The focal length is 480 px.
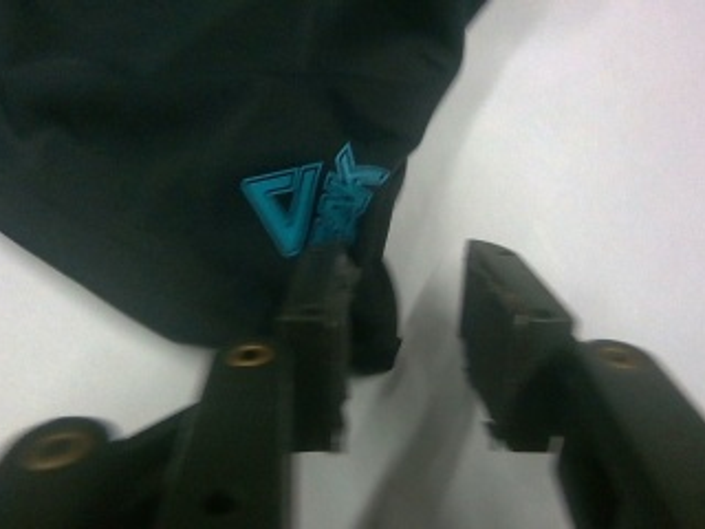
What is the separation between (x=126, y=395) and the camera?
0.112 m

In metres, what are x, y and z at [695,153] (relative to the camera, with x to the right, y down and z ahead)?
(0.093, -0.030, 0.127)

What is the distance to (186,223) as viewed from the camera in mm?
113

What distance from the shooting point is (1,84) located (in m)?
0.142

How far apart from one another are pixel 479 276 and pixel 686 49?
118 mm

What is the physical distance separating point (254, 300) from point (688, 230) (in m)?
0.108

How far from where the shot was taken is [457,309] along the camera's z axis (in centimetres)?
11.5

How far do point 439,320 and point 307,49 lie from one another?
8.5cm

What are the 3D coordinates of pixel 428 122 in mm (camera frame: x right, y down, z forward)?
(21, -38, 129)

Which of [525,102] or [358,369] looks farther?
[525,102]

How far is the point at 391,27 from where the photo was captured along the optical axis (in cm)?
13.1

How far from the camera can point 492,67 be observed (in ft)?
0.475

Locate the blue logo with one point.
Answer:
(302, 214)

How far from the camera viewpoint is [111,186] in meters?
0.122

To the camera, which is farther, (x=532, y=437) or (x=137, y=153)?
(x=137, y=153)

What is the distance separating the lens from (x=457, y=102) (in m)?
0.137

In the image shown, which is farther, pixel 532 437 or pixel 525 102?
pixel 525 102

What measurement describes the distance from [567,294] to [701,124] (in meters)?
0.067
